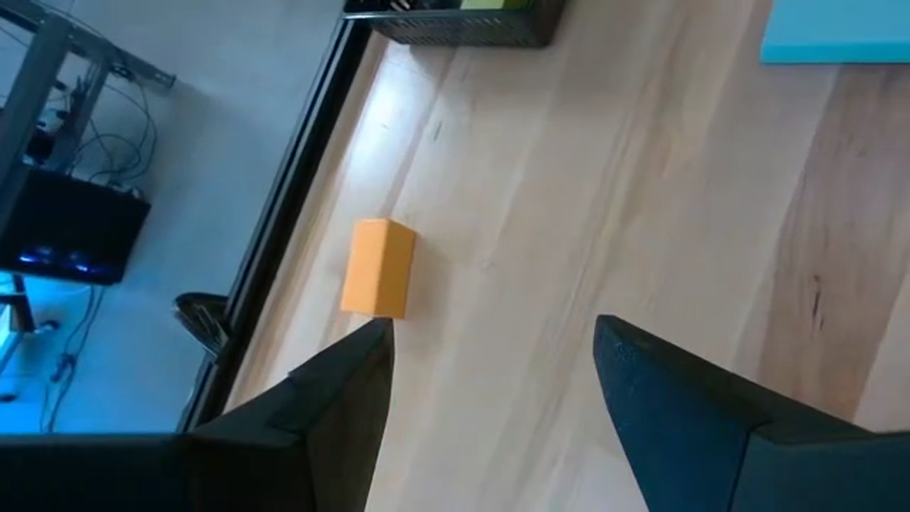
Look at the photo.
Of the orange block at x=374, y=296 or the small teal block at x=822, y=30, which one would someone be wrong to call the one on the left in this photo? The small teal block.
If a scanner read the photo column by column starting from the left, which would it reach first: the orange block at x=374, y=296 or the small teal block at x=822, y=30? The orange block.
